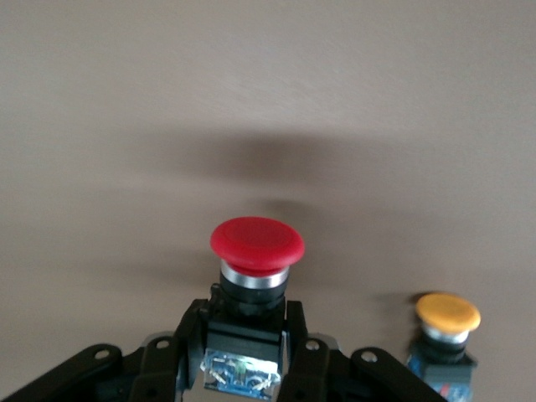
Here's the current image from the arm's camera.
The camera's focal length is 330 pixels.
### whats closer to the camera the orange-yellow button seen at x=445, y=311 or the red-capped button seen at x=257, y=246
red-capped button

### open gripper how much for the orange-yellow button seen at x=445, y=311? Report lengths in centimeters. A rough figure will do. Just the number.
4

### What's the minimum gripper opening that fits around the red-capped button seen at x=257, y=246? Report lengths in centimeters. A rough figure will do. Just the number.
4

